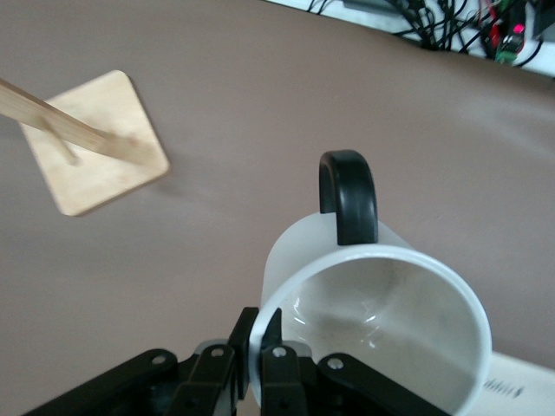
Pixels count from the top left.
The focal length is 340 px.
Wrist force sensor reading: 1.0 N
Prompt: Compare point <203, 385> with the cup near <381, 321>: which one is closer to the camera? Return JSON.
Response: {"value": "point <203, 385>"}

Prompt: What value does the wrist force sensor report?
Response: The wrist force sensor reports 1.0 N.

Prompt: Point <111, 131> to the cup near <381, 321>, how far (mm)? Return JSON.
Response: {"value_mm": 437}

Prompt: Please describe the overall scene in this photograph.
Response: A black gripper at the bottom of the view is positioned at the rim of a white mug with a black handle, above a plain brownish-grey surface. A light wooden object with a square base and an upright post stands at the upper left. Dark cables and some electronics with a glowing pinkish-red light are visible at the upper right.

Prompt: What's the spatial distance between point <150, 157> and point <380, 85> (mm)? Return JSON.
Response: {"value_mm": 346}

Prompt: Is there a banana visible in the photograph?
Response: No, there is not.

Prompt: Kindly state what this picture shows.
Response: The picture shows a black robotic gripper at the rim of a white, black-handled mug, with a wooden stand and some cables in the background.

